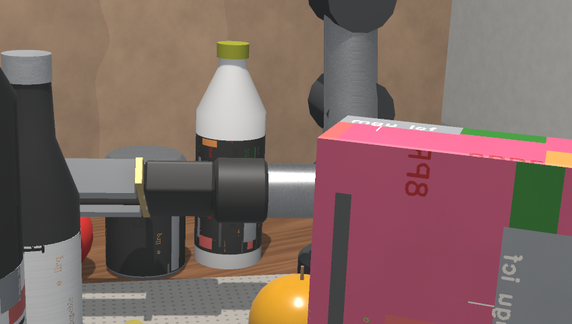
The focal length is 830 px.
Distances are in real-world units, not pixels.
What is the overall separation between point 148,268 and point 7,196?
0.39 m

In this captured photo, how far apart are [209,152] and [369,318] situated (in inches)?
14.77

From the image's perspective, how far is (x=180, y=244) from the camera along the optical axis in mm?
770

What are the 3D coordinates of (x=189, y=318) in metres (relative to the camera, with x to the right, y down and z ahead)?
(-0.079, 0.129, 0.687)

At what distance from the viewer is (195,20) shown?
1094mm

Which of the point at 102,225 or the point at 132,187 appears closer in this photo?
the point at 132,187

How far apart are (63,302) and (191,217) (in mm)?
399

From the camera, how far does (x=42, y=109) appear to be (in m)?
0.51

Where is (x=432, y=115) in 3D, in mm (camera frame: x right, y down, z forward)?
(240, -76, 1363)

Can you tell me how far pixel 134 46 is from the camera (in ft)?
3.47

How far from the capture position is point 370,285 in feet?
1.37

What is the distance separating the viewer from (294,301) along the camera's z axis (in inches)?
22.79

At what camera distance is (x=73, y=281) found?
0.54 meters

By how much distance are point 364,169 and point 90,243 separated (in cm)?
41.6

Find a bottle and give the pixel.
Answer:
[229, 136]

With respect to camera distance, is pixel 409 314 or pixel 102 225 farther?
pixel 102 225

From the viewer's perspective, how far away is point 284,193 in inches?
26.07

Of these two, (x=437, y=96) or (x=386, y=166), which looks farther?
(x=437, y=96)
